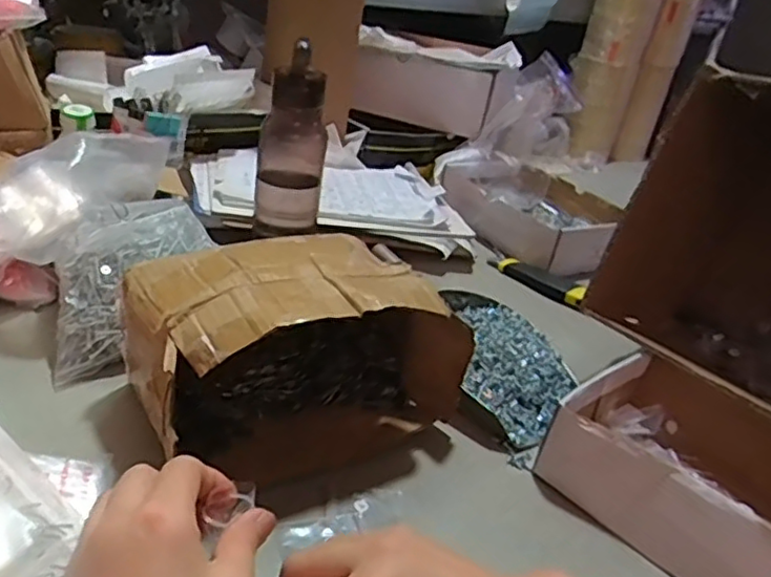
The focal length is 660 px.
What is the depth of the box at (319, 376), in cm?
50.9
